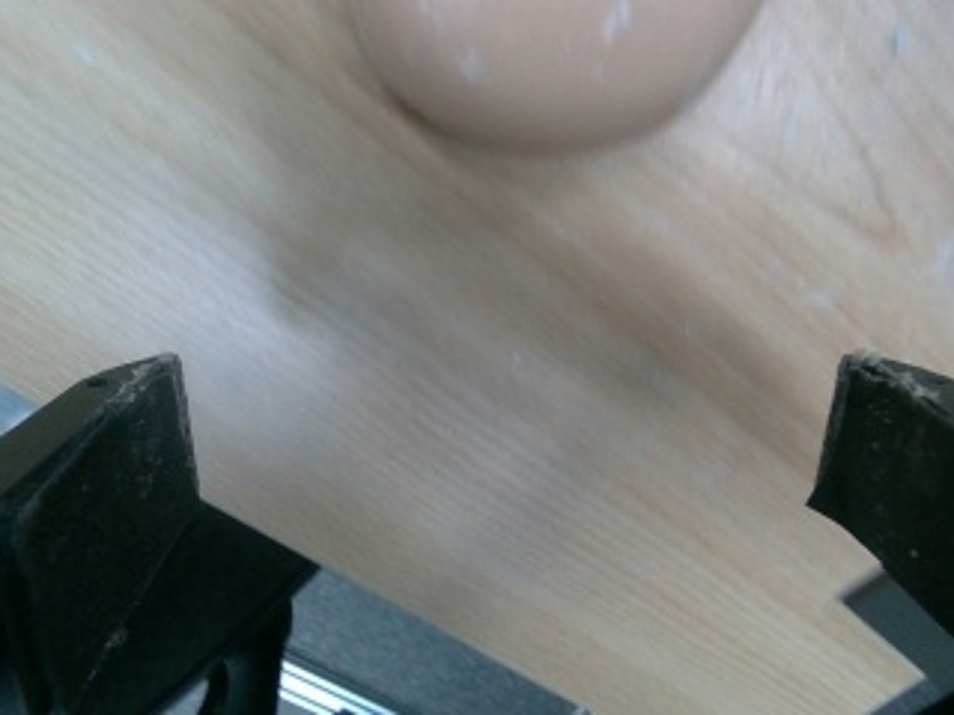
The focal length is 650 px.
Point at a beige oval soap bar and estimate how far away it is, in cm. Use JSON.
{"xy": [526, 72], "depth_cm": 7.9}
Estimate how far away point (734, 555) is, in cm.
14.1
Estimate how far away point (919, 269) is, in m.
0.12
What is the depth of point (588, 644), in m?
0.15
